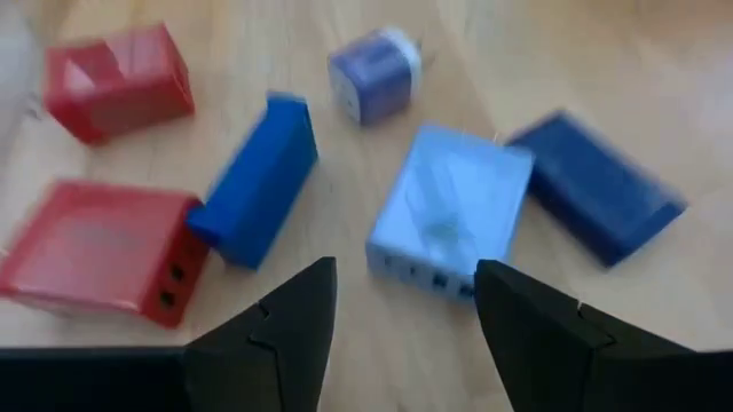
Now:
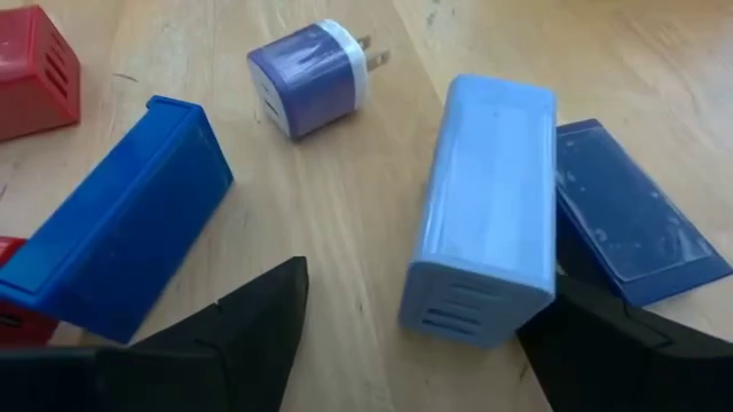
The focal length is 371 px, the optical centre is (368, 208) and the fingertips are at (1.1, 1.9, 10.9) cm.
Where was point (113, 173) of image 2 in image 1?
[254, 157]
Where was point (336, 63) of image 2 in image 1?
[398, 65]
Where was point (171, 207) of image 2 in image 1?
[285, 178]
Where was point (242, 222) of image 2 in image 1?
[328, 189]
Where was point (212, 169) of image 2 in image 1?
[308, 150]
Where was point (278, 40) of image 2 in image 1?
[353, 47]
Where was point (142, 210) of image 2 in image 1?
[272, 180]
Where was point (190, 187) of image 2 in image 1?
[296, 163]
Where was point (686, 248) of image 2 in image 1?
[652, 206]
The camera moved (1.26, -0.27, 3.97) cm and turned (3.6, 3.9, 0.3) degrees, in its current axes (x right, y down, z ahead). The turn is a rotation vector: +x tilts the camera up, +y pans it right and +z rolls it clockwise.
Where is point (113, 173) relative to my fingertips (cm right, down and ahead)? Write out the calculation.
Same point in image 1: (254, 157)
Lens distortion: small
Corrected for the turn = (254, 157) rotated by (-3.6, -3.9, -0.3) degrees = (226, 180)
Shift in x = 226 - 113 = 113 px
Pixels from centre = 226 - 368 = -142 px
Depth = (focal length * move right - pixels from centre * move ahead) / shift = (371 * 1.26 - (-142) * 3.97) / 113 = (467.46 - (-563.74)) / 113 = 1031.2 / 113 = 9.1 cm
Right of the camera = (x - centre x) * depth / focal length = (113 - 368) * 9.1 / 371 = -6.3 cm
Down from the camera = (y - centre y) * depth / focal length = (173 - 208) * 9.1 / 371 = -0.9 cm
Offset = (right, down, depth) - fingertips = (-6.3, -0.9, 9.1) - (1.1, 1.9, 10.9) = (-7.4, -2.8, -1.8) cm
Is that point where the fingertips would close? no
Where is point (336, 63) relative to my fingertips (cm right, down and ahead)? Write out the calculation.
Same point in image 1: (398, 65)
Lens distortion: small
Corrected for the turn = (398, 65) rotated by (-3.6, -3.9, -0.3) degrees = (372, 91)
Shift in x = 372 - 336 = 36 px
Pixels from centre = 372 - 368 = 4 px
Depth = (focal length * move right - pixels from centre * move ahead) / shift = (371 * 1.26 - 4 * 3.97) / 36 = (467.46 - 15.88) / 36 = 451.58 / 36 = 12.5 cm
Right of the camera = (x - centre x) * depth / focal length = (336 - 368) * 12.5 / 371 = -1.1 cm
Down from the camera = (y - centre y) * depth / focal length = (63 - 208) * 12.5 / 371 = -4.9 cm
Offset = (right, down, depth) - fingertips = (-1.1, -4.9, 12.5) - (1.1, 1.9, 10.9) = (-2.2, -6.8, 1.6) cm
Is that point where the fingertips would close? no
